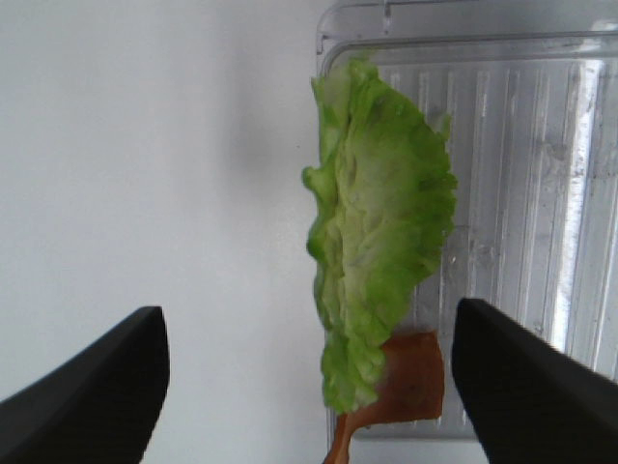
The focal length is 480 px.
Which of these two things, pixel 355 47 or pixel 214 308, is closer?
pixel 355 47

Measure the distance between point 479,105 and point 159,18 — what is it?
0.428 ft

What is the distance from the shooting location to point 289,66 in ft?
0.624

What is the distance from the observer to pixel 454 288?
209mm

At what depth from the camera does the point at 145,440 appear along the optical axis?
10.6 centimetres

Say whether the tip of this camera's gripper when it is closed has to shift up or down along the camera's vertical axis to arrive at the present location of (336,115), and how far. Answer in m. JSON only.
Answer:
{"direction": "up", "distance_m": 0.059}

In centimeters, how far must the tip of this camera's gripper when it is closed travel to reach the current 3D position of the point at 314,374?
11.2

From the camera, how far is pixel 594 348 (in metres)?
0.212

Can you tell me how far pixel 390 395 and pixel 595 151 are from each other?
0.443 feet

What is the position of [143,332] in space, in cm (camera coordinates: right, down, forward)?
(-3.5, 2.6, 10.3)

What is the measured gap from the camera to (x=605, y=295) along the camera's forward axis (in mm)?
206

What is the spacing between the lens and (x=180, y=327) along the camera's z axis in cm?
22.1

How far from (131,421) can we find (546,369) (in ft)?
0.264

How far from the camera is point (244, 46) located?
189 mm

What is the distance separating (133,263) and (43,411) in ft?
0.476

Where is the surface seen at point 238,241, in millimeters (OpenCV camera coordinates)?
(-30, 13, 209)

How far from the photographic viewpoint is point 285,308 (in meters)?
0.216

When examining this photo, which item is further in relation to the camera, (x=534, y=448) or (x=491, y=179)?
(x=491, y=179)

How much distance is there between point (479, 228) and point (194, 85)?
0.132 m

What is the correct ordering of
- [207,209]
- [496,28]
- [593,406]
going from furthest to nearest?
[207,209], [496,28], [593,406]

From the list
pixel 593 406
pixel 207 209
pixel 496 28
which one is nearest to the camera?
pixel 593 406

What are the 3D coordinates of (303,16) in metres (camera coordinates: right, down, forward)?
(-0.001, -0.075, 0.186)

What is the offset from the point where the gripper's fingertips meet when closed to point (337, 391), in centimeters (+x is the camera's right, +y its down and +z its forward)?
(1.0, 2.5, 3.0)

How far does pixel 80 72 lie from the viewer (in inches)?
7.66

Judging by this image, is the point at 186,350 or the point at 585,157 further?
the point at 186,350

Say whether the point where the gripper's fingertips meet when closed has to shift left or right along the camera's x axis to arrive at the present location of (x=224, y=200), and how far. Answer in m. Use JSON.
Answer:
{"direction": "left", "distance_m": 0.036}

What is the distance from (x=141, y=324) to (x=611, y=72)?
19.0cm
